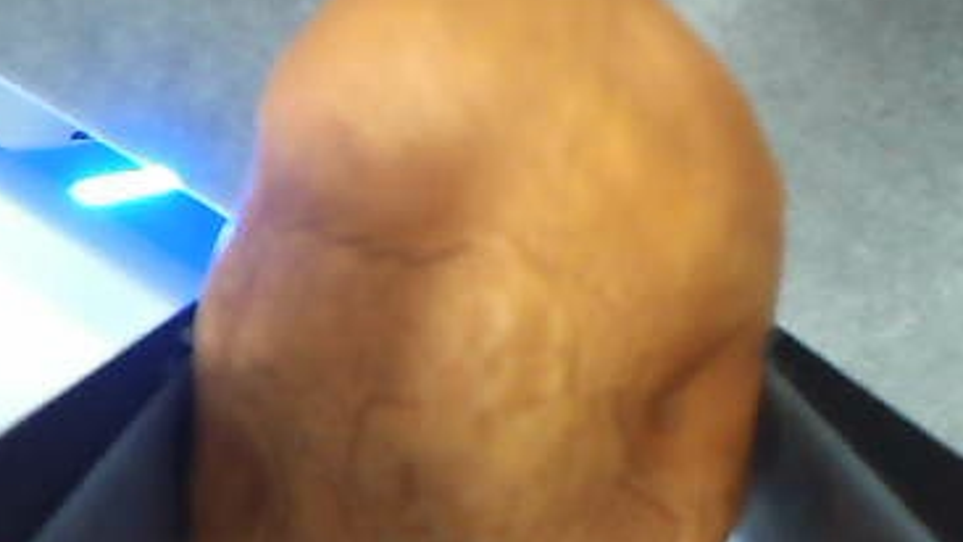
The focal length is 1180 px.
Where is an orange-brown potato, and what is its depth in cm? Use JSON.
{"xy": [482, 327], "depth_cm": 9.3}
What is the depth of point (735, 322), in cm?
10.7
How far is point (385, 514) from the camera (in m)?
0.09
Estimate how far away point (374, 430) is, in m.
0.09
